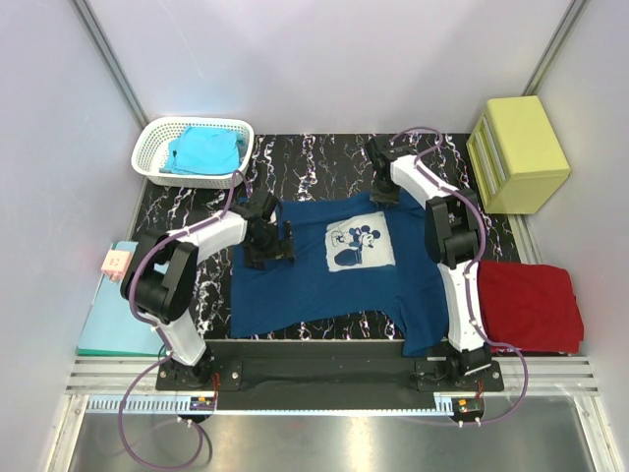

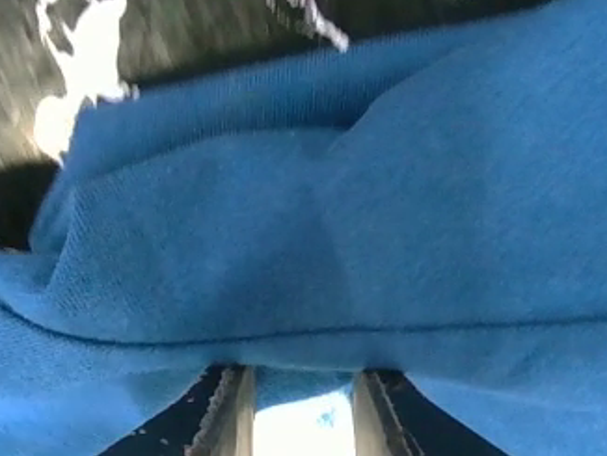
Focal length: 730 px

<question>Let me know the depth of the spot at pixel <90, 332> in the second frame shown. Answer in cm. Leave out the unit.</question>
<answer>14</answer>
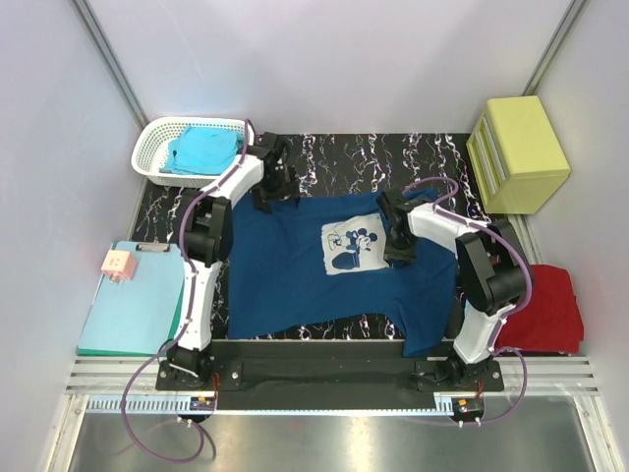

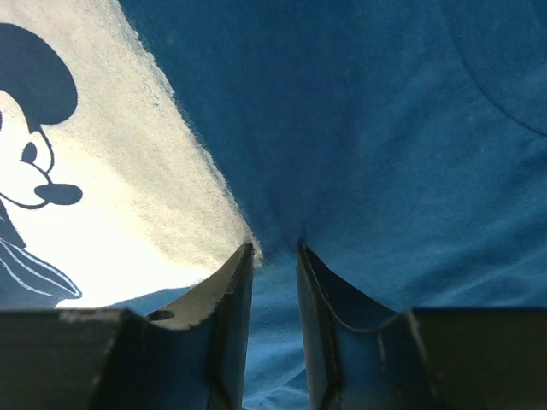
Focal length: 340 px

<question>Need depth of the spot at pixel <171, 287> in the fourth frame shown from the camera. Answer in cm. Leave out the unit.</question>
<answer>16</answer>
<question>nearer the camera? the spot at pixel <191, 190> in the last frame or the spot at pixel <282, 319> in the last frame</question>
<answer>spot at pixel <191, 190> in the last frame</answer>
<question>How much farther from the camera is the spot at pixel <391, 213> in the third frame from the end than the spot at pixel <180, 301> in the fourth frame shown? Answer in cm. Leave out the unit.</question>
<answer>5</answer>
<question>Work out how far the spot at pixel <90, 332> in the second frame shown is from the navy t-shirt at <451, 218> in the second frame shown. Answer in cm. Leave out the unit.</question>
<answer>7</answer>
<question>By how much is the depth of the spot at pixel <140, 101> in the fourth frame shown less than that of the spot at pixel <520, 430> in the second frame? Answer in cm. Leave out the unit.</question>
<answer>5</answer>
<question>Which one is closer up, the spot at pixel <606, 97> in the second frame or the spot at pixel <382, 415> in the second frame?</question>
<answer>spot at pixel <382, 415> in the second frame</answer>
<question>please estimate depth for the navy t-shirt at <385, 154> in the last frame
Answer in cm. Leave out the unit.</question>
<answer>12</answer>
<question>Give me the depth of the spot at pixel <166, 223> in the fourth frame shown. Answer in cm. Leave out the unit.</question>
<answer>14</answer>
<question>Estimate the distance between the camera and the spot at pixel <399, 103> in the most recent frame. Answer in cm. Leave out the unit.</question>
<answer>11</answer>
